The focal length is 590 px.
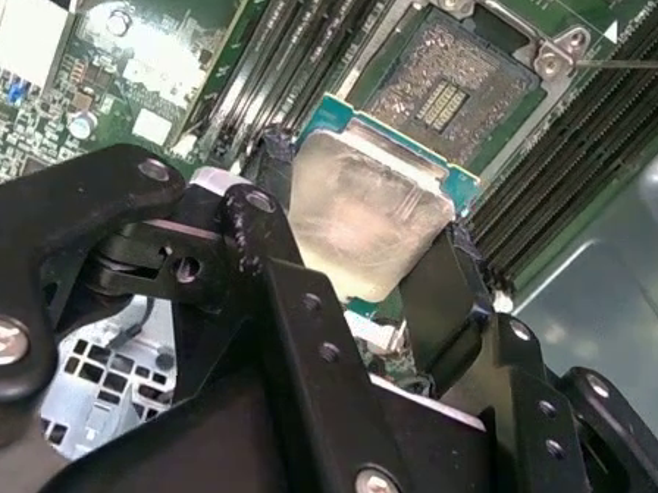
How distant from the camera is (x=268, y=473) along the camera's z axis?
6.6 centimetres

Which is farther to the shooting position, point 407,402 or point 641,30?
point 641,30

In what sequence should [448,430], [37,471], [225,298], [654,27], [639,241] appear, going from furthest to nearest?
[639,241] > [654,27] > [225,298] > [448,430] > [37,471]

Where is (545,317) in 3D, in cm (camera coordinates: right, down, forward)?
(9.8, 3.2, 26.4)

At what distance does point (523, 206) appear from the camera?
0.255 metres

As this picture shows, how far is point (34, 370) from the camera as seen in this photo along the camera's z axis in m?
0.060

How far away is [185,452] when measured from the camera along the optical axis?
0.063m

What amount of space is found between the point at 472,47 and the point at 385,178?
102 millimetres

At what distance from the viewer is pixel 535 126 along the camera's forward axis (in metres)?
0.235

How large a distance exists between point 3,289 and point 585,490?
7.9 cm

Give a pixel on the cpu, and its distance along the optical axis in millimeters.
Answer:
(367, 206), 144 millimeters

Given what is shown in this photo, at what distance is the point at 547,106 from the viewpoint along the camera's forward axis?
0.229m

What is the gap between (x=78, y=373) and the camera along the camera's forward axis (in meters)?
0.295

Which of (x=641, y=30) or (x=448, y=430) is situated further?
(x=641, y=30)

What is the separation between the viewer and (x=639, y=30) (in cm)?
21.4

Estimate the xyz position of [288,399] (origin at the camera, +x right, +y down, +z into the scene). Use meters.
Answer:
(-0.005, 0.019, 0.071)

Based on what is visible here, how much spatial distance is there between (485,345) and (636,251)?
15.2cm

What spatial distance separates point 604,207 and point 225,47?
175mm
